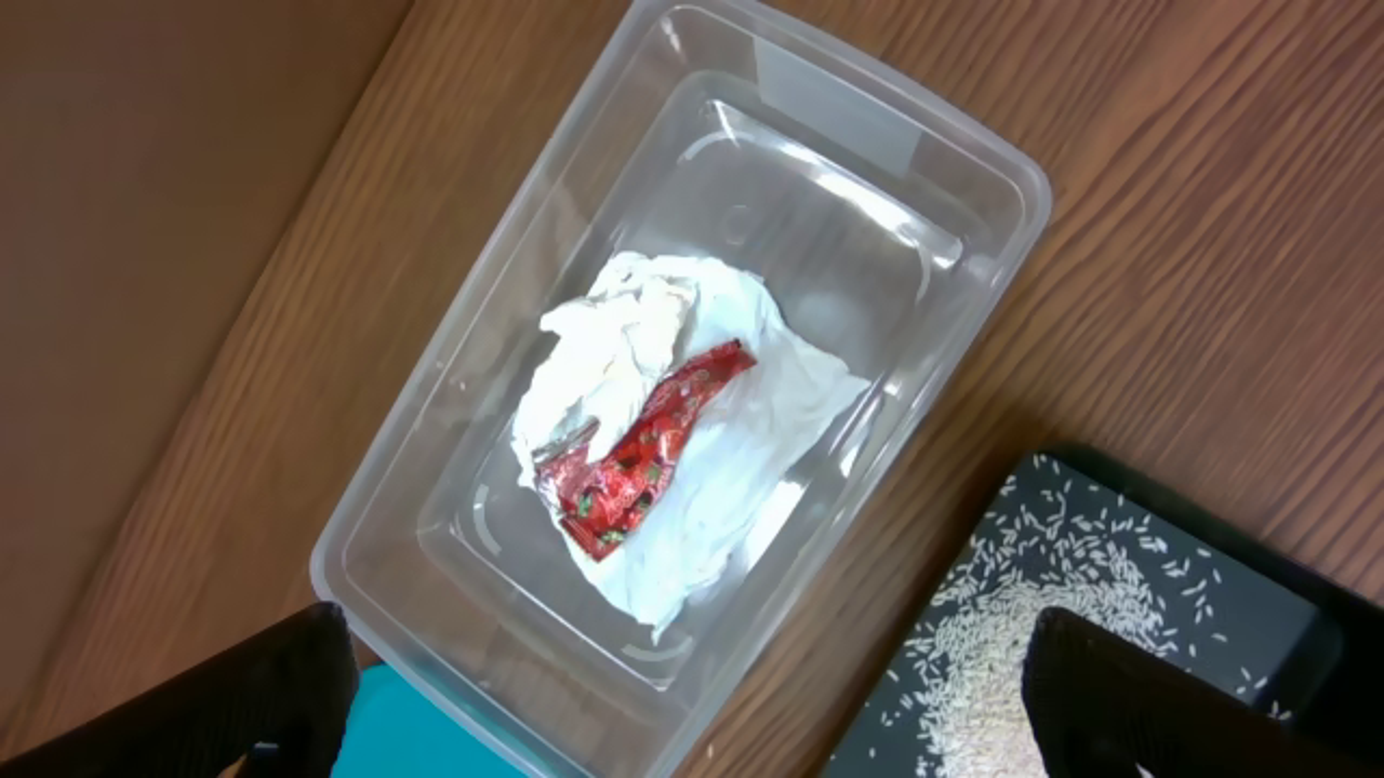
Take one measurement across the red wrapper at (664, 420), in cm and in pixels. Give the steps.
Actual span ~ 13.4 cm
Edge pixels: (562, 523), (741, 344)
Span in the image = sqrt((741 - 562)**2 + (523 - 344)**2) = 253 px
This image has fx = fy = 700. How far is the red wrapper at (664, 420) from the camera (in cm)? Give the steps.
Depth = focal length * actual span / span in the image = 700 * 13.4 / 253 = 37.1 cm
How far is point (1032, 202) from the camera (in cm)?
26.1
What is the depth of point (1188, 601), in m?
0.327
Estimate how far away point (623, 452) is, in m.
0.362
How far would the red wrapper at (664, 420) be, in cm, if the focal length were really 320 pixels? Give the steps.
Depth = focal length * actual span / span in the image = 320 * 13.4 / 253 = 16.9 cm
